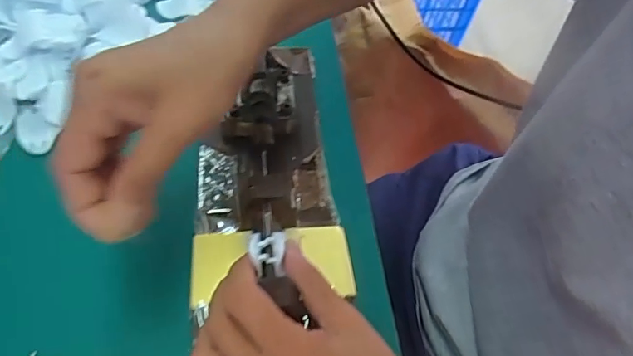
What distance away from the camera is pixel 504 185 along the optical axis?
0.316 metres

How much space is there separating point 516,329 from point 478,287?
5.3cm

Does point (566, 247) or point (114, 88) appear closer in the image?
point (114, 88)

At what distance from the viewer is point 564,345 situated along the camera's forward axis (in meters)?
0.273

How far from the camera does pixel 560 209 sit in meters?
0.267

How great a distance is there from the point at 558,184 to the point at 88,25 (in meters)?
0.372

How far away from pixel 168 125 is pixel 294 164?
153mm

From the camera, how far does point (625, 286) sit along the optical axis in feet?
0.771

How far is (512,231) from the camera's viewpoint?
31.6 centimetres

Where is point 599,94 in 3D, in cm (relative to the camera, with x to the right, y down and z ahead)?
(14.0, -4.2, 24.3)

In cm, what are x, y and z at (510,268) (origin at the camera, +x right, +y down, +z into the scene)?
(13.0, 6.1, 32.5)

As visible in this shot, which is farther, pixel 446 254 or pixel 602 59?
pixel 446 254

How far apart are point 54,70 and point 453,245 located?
1.234ft

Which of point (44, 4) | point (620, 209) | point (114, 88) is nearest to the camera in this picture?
point (114, 88)

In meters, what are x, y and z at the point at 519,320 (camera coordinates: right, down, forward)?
(0.133, 0.094, 0.320)

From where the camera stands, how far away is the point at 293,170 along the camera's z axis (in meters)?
0.370

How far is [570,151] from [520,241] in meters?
0.074

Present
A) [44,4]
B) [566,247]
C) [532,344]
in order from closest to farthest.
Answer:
[566,247] < [532,344] < [44,4]

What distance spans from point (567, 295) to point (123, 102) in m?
0.254

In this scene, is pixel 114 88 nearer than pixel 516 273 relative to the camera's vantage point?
Yes

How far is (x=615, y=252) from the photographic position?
0.240m

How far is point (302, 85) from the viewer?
1.366 feet

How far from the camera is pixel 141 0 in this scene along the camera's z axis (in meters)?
0.443
